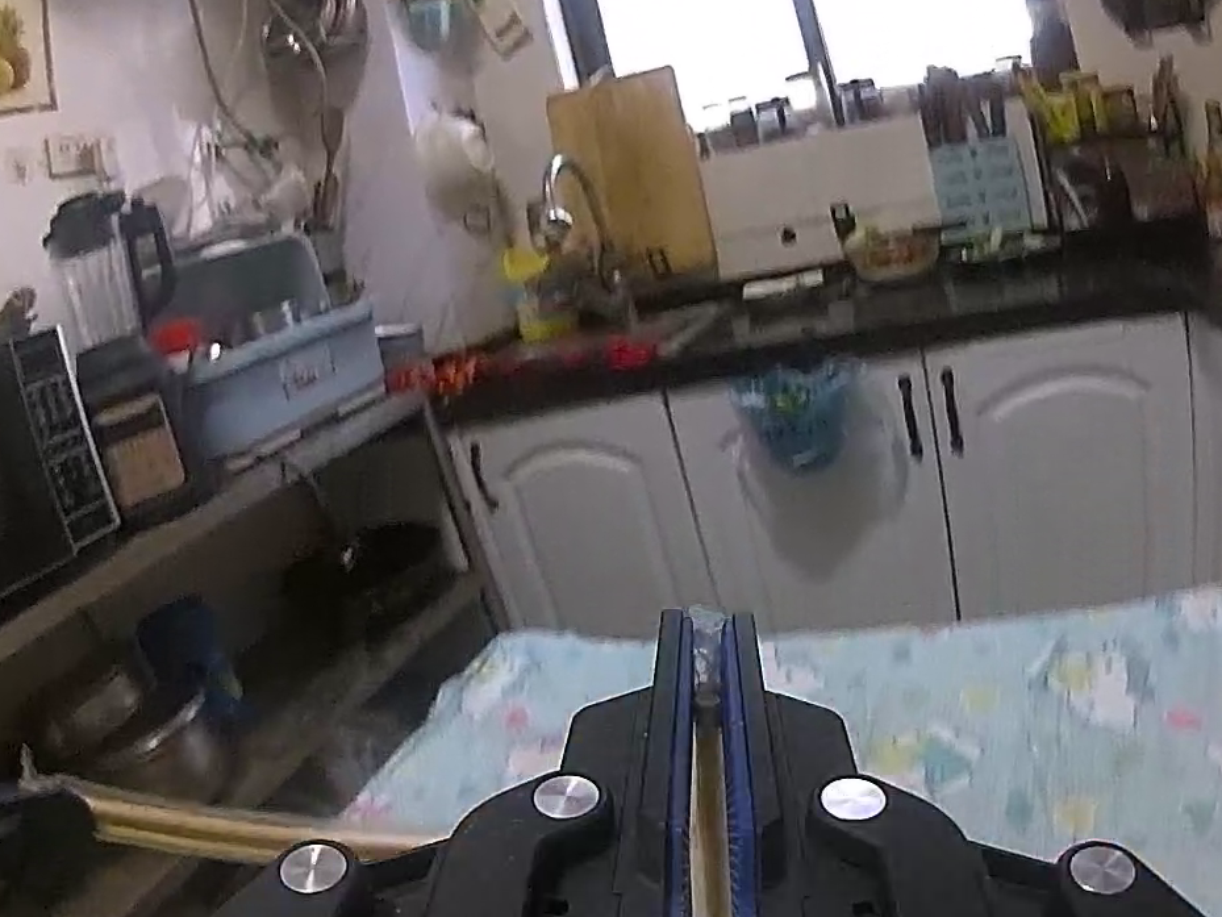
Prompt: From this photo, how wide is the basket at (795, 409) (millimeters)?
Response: 140 mm

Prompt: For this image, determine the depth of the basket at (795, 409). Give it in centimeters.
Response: 111.1 cm

